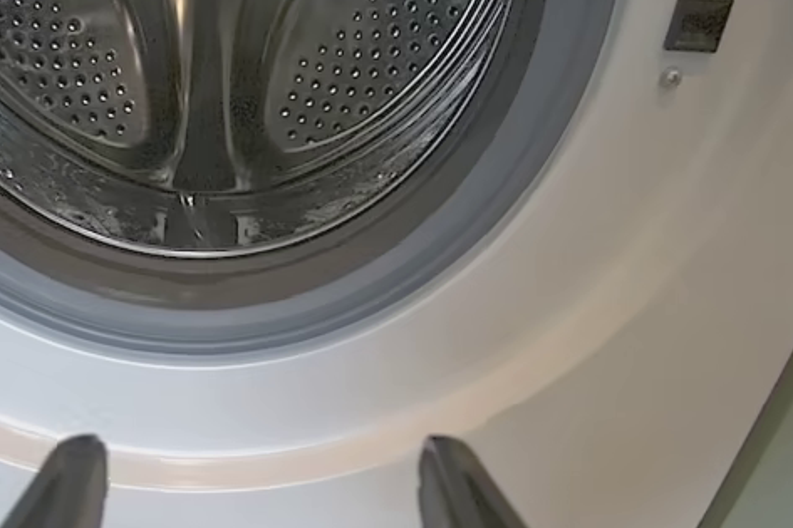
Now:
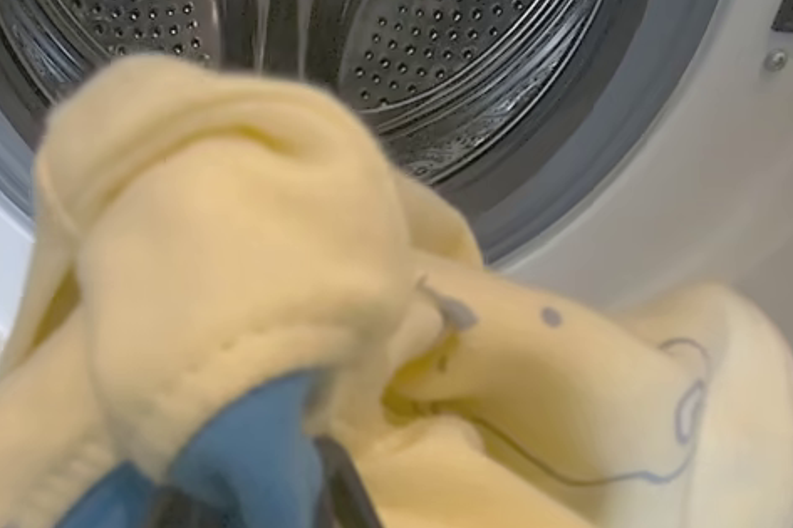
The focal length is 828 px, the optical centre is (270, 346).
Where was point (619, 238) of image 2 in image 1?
[535, 260]
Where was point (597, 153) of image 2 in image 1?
[506, 177]
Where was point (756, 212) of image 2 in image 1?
[666, 227]
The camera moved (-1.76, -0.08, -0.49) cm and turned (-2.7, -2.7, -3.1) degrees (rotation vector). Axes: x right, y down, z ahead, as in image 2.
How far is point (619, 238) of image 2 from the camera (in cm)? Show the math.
Same point in image 1: (535, 260)
Lens distortion: small
With the camera's turn undone = (535, 260) rotated by (2.7, 2.7, 3.1) degrees = (586, 234)
Shift in x = 586 - 619 = -33 px
Pixels from centre = 586 - 270 = 316 px
Depth = (focal length * move right - pixels from centre * move ahead) / shift = (828 * (-1.76) - 316 * (-0.49)) / (-33) = (-1457.28 - (-154.84)) / (-33) = -1302.44 / (-33) = 39.5 cm
